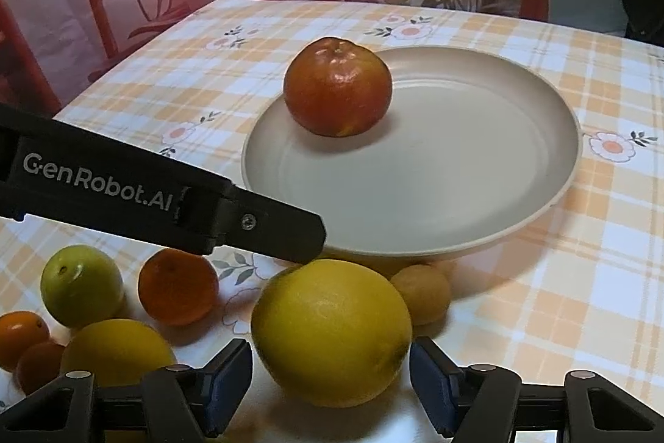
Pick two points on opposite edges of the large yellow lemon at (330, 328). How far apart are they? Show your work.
True size ≈ 4.5 cm
Endpoints: (305, 401), (354, 263)
Apparent size = √((354 − 305)² + (401 − 263)²) = 146 px
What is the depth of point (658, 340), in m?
0.16
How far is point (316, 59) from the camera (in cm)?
26.1
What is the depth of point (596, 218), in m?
0.21
